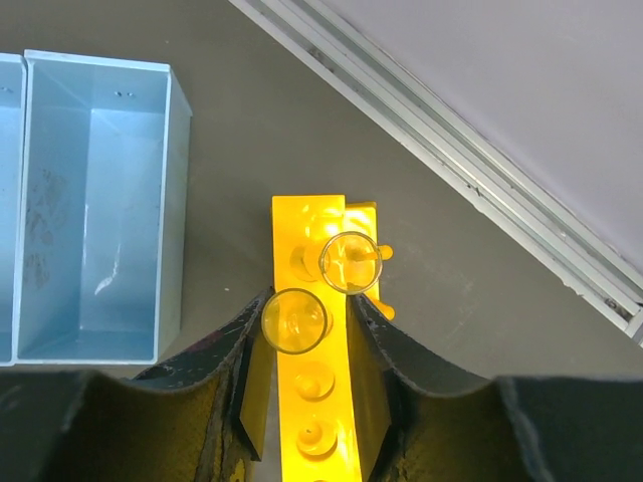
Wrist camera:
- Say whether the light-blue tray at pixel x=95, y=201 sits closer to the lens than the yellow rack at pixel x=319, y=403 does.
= No.
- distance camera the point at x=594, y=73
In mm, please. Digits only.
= 231
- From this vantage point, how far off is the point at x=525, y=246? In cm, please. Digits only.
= 32.0
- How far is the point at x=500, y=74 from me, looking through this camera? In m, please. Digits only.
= 0.282
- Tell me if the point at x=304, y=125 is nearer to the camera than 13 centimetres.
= No.
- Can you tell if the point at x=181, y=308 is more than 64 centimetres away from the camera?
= No.
